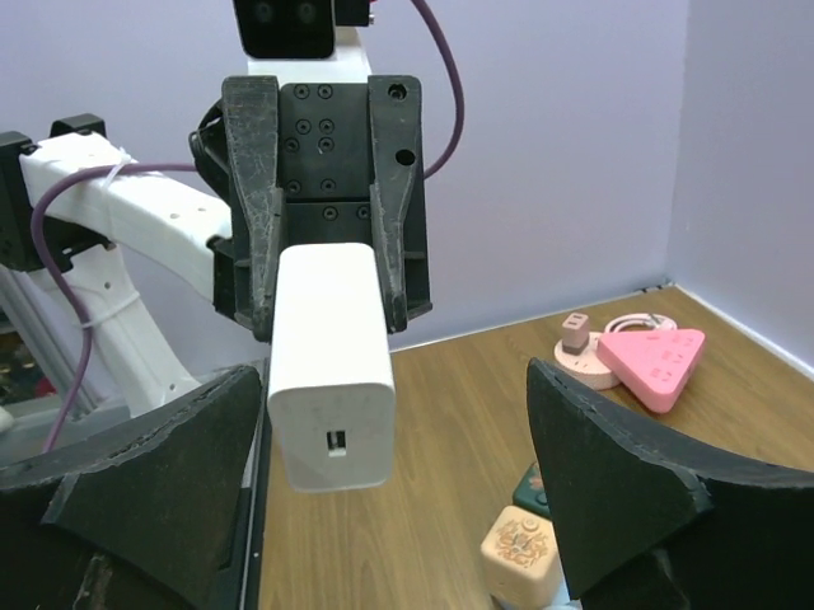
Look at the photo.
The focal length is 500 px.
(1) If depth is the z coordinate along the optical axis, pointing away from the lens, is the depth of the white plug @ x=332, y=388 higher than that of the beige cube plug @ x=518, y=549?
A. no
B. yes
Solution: A
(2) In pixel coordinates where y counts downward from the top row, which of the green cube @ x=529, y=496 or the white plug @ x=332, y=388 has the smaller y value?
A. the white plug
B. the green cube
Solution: A
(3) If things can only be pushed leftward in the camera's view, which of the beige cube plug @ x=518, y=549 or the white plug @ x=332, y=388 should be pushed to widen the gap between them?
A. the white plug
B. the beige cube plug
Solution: A
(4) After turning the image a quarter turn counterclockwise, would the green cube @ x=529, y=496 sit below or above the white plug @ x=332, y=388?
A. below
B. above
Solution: B
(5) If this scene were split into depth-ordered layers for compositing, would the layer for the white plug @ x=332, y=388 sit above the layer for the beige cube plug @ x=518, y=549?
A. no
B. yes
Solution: B
